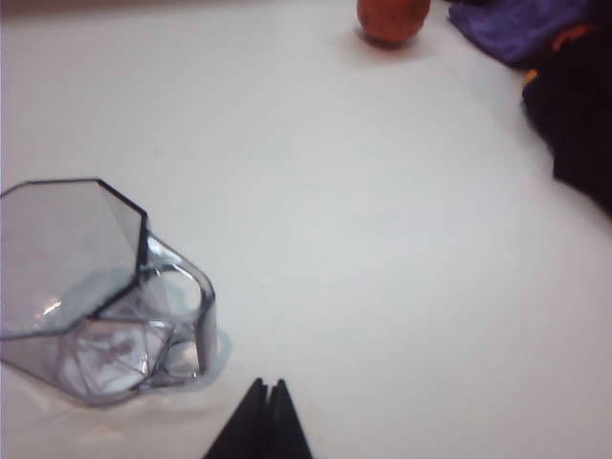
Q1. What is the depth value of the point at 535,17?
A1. approx. 470 millimetres

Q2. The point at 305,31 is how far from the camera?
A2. approx. 498 millimetres

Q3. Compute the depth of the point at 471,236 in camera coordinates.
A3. approx. 328 millimetres

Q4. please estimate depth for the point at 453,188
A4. approx. 359 millimetres

